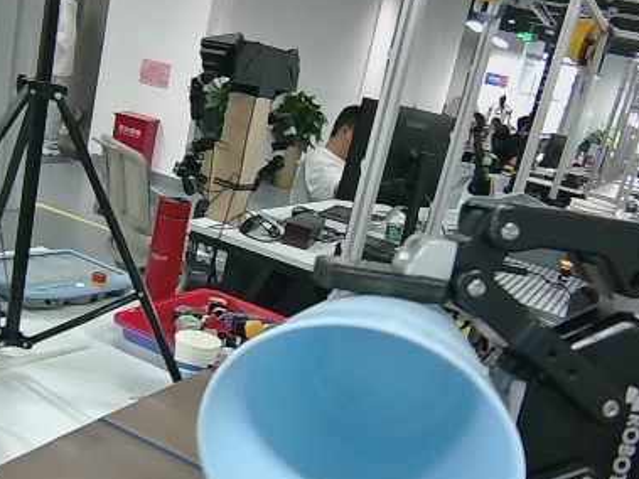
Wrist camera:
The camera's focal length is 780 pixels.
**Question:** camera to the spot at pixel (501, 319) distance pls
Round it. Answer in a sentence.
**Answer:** The camera is separated from the spot at pixel (501, 319) by 26 centimeters.

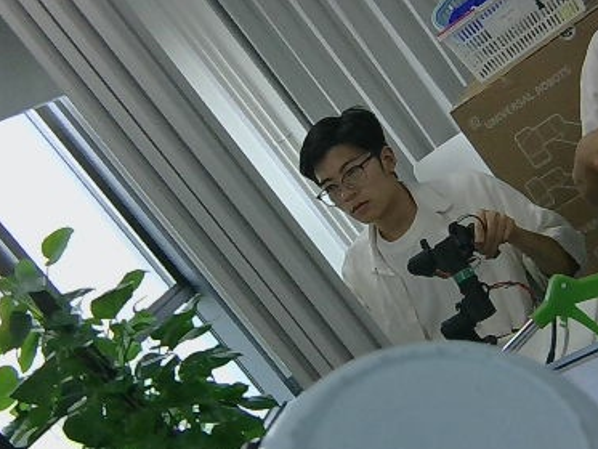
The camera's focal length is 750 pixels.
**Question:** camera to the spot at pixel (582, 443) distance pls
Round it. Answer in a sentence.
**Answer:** The camera is separated from the spot at pixel (582, 443) by 11 centimeters.

